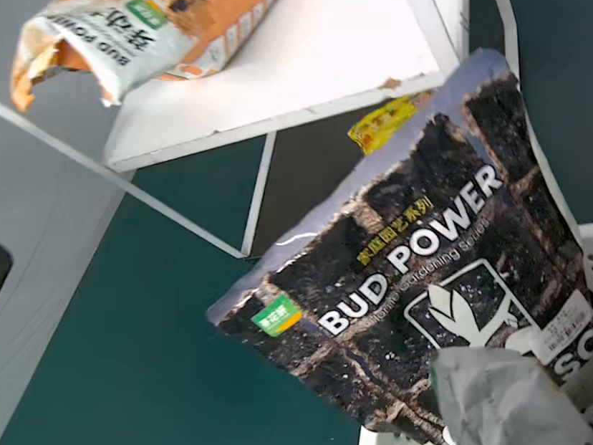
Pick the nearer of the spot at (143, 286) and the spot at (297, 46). Should be the spot at (297, 46).
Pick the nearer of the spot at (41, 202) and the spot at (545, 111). Should be the spot at (545, 111).
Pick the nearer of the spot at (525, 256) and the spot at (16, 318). Should be the spot at (525, 256).
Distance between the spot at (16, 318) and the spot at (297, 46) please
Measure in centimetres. Around 52.6 cm, point to point.
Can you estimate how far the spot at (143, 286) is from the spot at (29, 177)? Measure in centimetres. Best guess: 19.3 cm.
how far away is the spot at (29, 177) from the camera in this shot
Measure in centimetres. Estimated at 67.3 cm.
